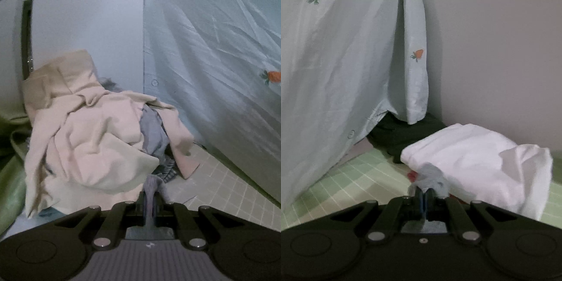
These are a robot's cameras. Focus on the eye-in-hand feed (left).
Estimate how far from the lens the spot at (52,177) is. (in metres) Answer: 0.240 m
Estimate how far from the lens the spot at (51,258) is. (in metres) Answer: 0.040 m
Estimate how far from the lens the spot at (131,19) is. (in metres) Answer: 0.449 m
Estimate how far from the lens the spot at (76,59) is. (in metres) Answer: 0.407 m
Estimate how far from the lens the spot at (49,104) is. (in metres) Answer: 0.363 m
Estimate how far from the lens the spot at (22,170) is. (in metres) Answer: 0.304 m
